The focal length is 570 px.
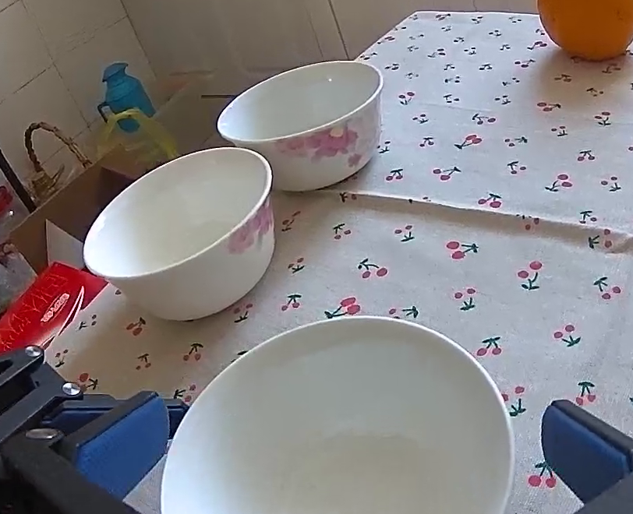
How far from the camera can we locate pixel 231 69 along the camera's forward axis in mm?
1700

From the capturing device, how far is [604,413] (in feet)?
0.643

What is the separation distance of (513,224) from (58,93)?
174.0 centimetres

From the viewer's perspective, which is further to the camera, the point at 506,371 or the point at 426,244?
the point at 426,244

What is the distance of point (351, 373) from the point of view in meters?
0.179

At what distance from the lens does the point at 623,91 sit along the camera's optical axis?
1.158 feet

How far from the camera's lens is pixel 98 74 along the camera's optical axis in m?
1.770

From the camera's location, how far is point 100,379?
30.3 centimetres

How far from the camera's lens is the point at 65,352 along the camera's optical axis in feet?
1.082

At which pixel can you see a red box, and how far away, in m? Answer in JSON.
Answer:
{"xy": [42, 314], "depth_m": 0.631}

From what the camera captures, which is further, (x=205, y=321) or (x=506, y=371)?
(x=205, y=321)

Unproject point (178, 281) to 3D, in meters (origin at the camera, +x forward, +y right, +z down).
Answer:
(0.269, -0.065, 0.011)

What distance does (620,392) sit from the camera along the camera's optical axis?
7.85 inches

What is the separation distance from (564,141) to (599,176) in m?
0.043

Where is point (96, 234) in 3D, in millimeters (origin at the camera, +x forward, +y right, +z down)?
(313, -125, -13)

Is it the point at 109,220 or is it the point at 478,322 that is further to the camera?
the point at 109,220

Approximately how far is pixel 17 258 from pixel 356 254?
0.981 metres

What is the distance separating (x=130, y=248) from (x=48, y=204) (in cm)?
82.3
